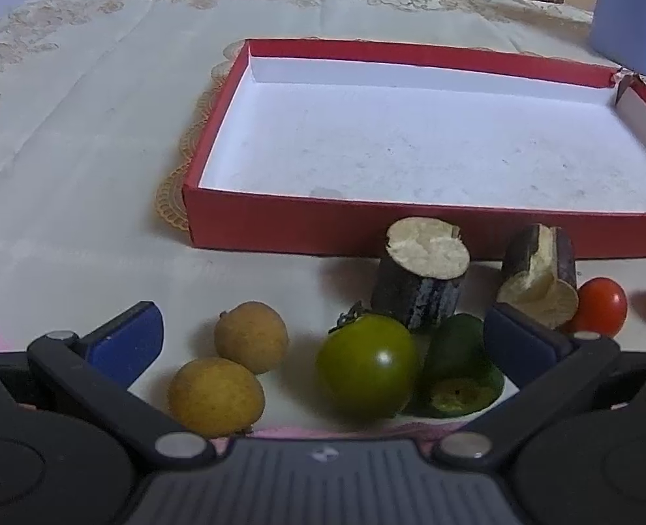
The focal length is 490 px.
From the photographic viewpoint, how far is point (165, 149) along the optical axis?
10.97 inches

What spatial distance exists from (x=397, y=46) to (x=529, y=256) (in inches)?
8.47

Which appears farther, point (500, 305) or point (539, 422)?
point (500, 305)

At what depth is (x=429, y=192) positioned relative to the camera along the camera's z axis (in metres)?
0.255

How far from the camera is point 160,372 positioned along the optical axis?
171mm

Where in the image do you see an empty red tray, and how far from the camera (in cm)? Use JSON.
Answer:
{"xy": [468, 225], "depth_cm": 19.9}

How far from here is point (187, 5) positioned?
500 millimetres

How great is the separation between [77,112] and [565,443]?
356mm

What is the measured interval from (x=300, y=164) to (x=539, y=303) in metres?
0.151

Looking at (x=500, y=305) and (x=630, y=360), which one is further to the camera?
(x=500, y=305)

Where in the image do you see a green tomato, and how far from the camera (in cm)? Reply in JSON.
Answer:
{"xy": [367, 366], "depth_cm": 15.0}

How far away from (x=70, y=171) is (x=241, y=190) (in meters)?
0.110

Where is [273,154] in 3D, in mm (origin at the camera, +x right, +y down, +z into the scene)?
(-29, -62, 275)

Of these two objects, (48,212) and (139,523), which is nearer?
(139,523)

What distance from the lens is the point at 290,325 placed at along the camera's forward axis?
191 mm

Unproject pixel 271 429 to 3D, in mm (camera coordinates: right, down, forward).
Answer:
(-17, 57, 157)

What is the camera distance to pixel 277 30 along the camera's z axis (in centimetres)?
44.1

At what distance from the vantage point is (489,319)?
0.439 ft

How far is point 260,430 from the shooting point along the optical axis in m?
0.157
